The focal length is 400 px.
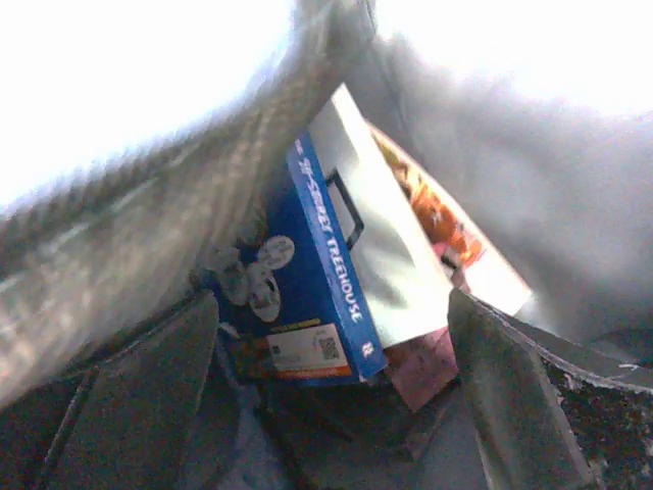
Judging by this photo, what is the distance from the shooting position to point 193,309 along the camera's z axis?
0.124 metres

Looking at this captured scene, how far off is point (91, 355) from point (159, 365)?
2.1 cm

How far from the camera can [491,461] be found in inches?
4.26

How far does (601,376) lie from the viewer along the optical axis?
70mm

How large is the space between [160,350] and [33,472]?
0.040 meters

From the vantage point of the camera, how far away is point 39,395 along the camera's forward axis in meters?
0.061

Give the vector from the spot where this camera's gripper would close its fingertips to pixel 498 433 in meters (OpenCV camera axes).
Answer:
(0.044, 0.029, -0.047)

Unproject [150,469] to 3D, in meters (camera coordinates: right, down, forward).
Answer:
(-0.044, 0.052, 0.095)

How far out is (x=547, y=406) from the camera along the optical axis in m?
0.079

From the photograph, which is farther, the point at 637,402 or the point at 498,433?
the point at 498,433

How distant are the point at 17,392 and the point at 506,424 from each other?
9.9cm

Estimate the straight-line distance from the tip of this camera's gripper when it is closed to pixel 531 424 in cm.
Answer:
8.0

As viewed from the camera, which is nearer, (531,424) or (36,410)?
(36,410)

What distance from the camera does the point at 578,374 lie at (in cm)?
7.2

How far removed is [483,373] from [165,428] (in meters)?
0.088

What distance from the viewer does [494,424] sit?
0.105 metres

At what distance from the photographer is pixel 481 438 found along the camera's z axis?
0.115 metres

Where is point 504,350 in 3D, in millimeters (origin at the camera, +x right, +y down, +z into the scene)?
(42, 25, 99)

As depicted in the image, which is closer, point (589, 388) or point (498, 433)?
point (589, 388)

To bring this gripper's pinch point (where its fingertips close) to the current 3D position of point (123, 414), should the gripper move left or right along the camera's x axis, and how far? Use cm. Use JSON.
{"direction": "left", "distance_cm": 4.3}

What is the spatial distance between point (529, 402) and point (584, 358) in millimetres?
15

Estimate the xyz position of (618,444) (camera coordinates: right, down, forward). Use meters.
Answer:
(0.043, 0.029, 0.060)

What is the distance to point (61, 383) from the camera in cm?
6.6

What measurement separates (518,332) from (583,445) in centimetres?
3.5
